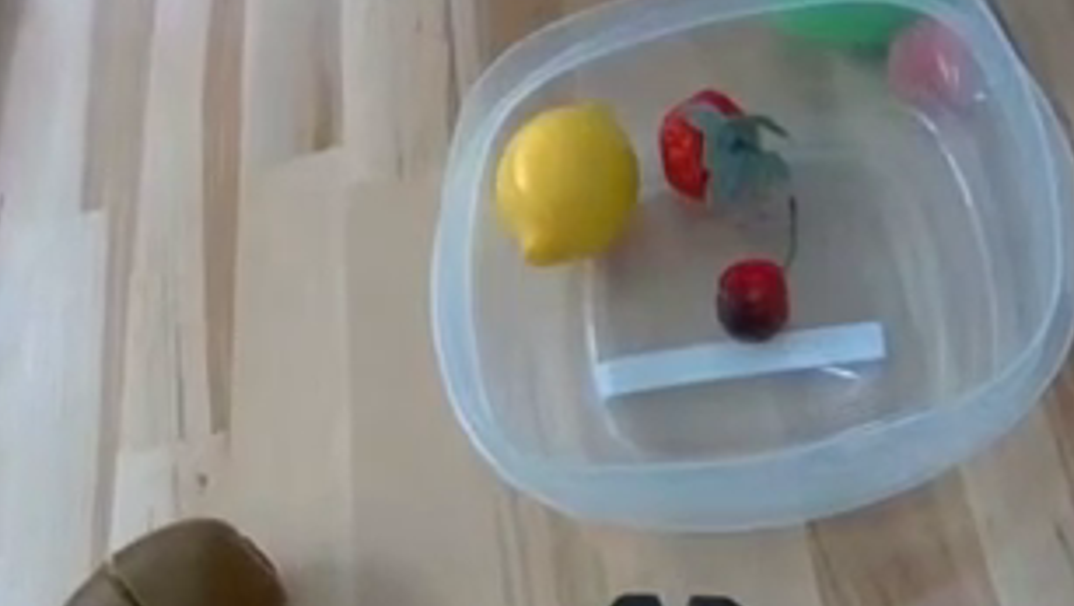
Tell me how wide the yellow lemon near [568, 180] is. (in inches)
1.7 inches.
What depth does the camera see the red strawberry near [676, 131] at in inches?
14.0 inches.
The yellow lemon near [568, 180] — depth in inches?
13.4 inches.
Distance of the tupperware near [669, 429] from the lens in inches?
13.4 inches.
